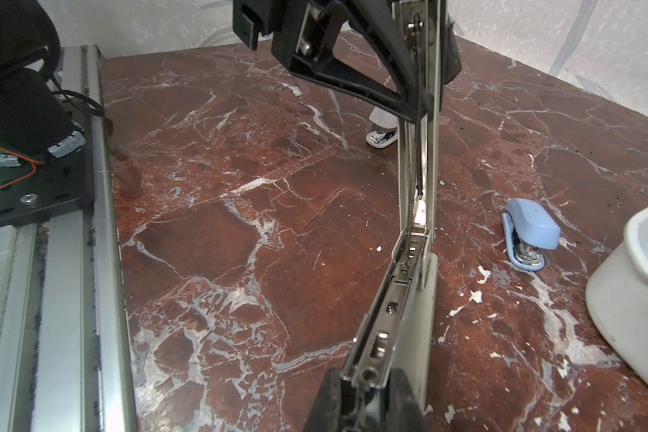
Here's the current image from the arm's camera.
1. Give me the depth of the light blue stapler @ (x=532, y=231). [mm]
217 mm.
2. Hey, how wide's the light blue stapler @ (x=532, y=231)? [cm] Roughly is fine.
4 cm.
